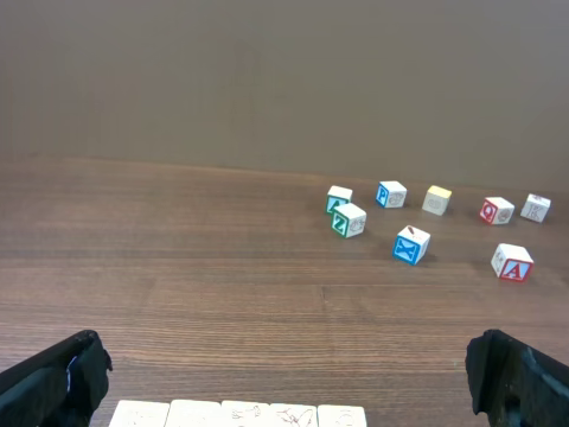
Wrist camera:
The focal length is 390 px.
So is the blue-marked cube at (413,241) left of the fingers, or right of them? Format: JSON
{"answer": "right"}
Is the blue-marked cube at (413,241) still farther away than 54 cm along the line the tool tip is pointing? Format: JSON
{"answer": false}
